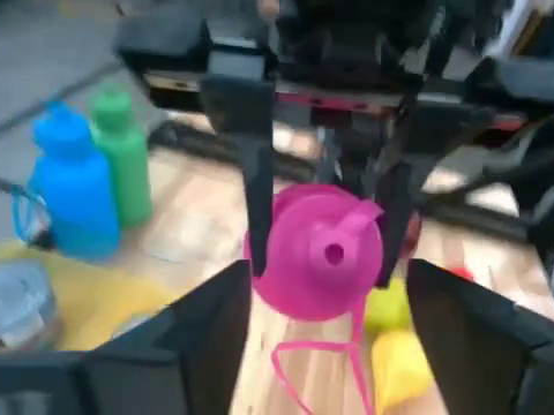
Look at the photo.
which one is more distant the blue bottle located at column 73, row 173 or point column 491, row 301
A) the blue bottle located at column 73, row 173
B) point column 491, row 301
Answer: A)
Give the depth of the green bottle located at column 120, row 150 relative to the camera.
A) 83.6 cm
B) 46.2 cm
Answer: B)
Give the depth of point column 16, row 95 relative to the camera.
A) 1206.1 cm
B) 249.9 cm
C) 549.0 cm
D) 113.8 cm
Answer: B)
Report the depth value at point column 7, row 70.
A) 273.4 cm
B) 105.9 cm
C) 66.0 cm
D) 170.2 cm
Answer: A)
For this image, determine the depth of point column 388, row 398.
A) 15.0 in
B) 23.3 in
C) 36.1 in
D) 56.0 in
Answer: A)
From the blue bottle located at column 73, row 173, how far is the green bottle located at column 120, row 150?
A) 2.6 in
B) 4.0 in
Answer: A)
